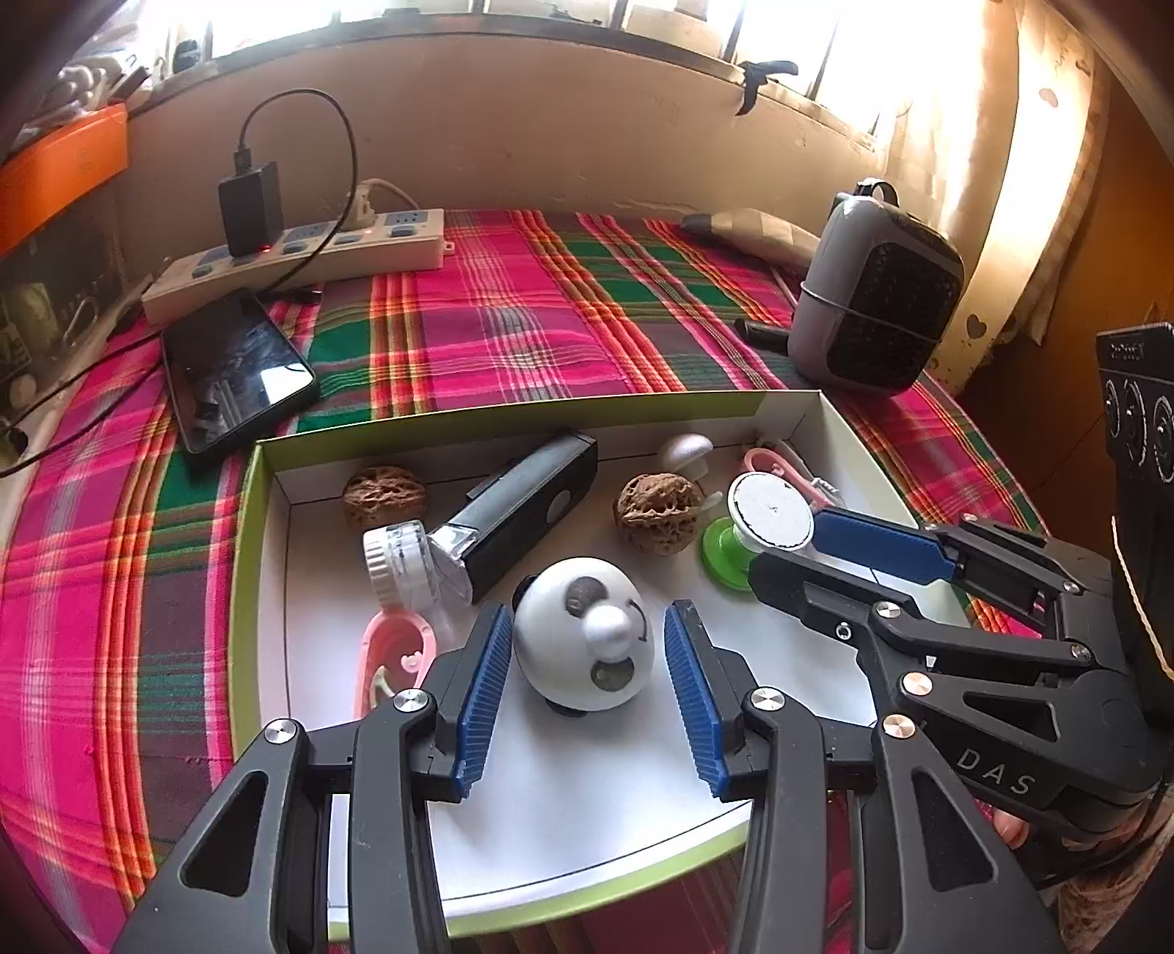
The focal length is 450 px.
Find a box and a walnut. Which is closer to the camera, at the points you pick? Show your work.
Box: at (585, 813), depth ~ 10.8 cm
Walnut: at (658, 508), depth ~ 15.0 cm
Compare the depths: 10.8 < 15.0
Closer to the camera: box
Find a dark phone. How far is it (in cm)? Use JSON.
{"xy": [238, 376], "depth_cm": 17.6}
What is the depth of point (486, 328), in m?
0.236
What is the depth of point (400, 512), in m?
0.135
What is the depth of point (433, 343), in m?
0.222
